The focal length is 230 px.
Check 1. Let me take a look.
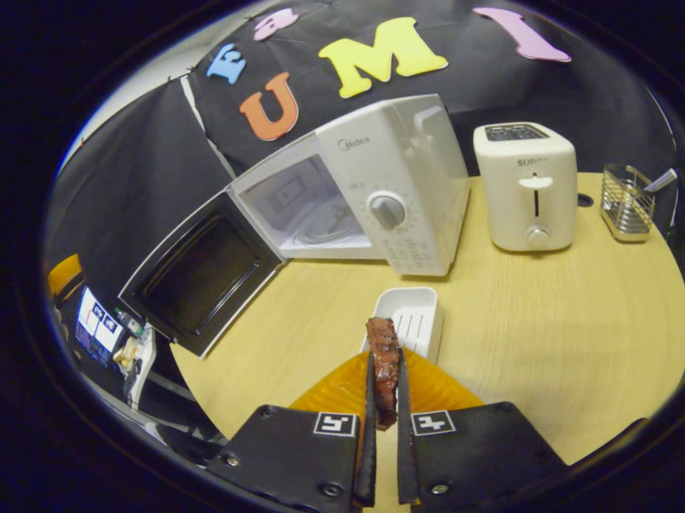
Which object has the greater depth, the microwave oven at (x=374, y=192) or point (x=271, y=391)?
I think point (x=271, y=391).
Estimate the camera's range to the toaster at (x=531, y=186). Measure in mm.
170 millimetres or so.
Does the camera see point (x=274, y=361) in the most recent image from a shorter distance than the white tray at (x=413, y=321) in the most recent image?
no
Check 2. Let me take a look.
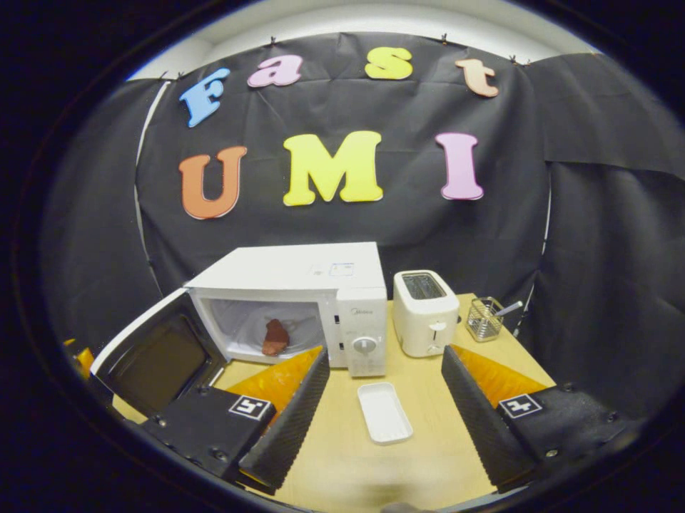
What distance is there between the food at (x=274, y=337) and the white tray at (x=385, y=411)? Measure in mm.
About 325 millimetres, straight-line.
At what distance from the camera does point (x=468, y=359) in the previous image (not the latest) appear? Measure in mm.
It's roughly 182 millimetres from the lens.
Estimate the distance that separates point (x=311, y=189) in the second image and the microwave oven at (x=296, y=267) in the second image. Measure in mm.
Roughly 431 millimetres in a straight line.
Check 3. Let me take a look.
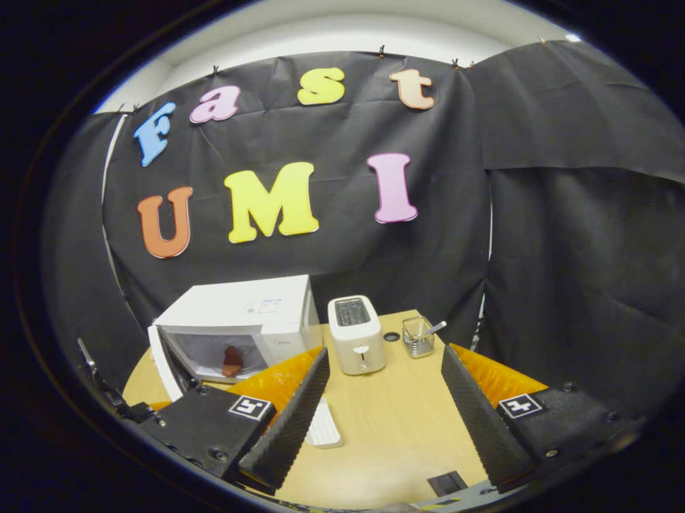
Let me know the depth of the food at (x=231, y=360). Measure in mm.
Around 543 millimetres.
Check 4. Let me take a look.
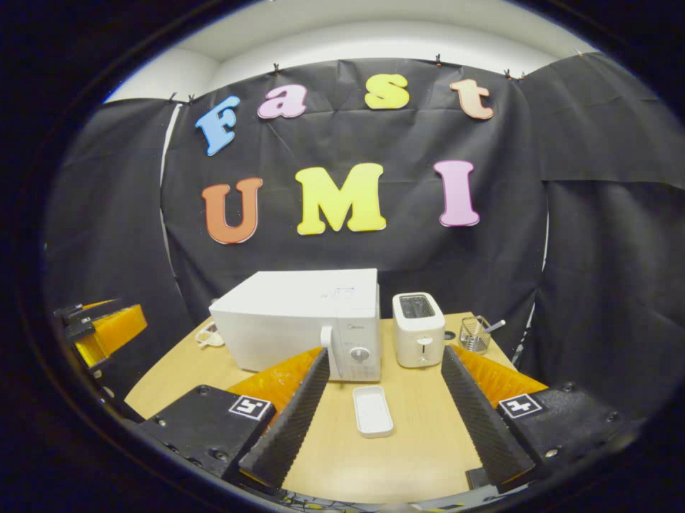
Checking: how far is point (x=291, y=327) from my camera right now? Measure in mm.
Maybe 471 millimetres.
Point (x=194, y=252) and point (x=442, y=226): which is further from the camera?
Point (x=194, y=252) is the farther one.
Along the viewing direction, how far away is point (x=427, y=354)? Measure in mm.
Estimated at 512 millimetres.
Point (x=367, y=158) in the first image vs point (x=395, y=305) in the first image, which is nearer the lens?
Point (x=367, y=158) in the first image sits closer.
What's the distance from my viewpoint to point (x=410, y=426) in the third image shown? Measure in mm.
Somewhere near 339 millimetres.
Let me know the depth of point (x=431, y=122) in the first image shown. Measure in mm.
About 230 millimetres.
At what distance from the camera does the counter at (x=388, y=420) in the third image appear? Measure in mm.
I'd estimate 369 millimetres.
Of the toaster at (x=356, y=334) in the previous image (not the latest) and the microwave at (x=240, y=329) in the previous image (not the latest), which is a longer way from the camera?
Farther: the toaster
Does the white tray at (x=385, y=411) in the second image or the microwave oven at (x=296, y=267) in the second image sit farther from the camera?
The microwave oven, I'd say.
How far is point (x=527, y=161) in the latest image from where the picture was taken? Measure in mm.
I'd say 668 millimetres.
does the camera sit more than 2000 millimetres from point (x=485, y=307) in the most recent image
no
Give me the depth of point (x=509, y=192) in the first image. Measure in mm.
199 millimetres.
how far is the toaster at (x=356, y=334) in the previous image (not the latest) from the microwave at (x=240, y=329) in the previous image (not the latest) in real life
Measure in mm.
Best guess: 266 millimetres.
